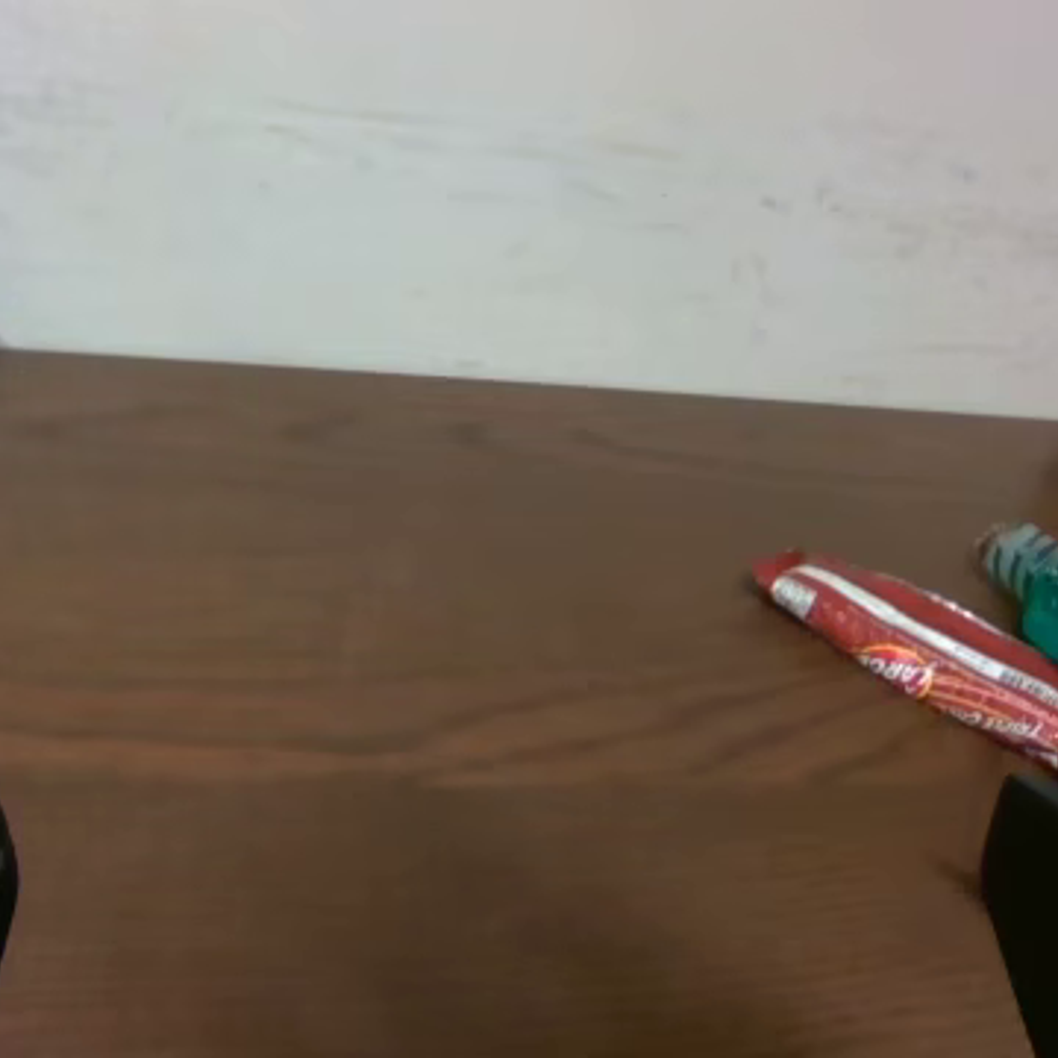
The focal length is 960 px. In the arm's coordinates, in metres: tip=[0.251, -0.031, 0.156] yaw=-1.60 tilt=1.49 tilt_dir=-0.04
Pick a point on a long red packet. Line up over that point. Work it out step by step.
Long red packet: at (900, 630)
Where the gripper would land: below the picture
Gap right in the picture ≈ 0.192 m
Gap up in the picture ≈ 0.273 m
Picture right, in the arm's axes = (cos(yaw), sin(yaw)) = (cos(-1.60), sin(-1.60)) = (-0.029, -1.000)
Picture up, in the arm's axes = (-sin(yaw), cos(yaw)) = (1.000, -0.029)
Move = gap right * picture right + gap up * picture up = 0.192 * (-0.029, -1.000) + 0.273 * (1.000, -0.029) = (0.267, -0.200) m
Goal = tip + move = (0.251, -0.031) + (0.267, -0.200) = (0.518, -0.231) m
Length of the move = sqrt(0.267^2 + (-0.200)^2) = 0.334 m
Lined up to begin with (within 0.02 m)? 0.334 >= 0.02, so no
